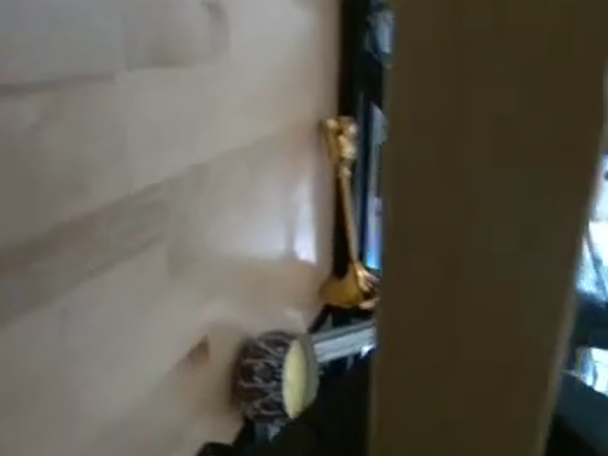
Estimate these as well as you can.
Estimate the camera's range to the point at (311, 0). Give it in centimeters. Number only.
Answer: 39.7
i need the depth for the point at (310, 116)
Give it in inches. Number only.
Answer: 16.9
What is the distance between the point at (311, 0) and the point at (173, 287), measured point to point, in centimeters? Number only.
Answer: 23.0
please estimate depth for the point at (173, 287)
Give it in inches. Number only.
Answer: 10.9
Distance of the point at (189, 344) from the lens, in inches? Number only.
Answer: 11.7
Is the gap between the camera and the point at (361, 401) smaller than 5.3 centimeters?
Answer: no
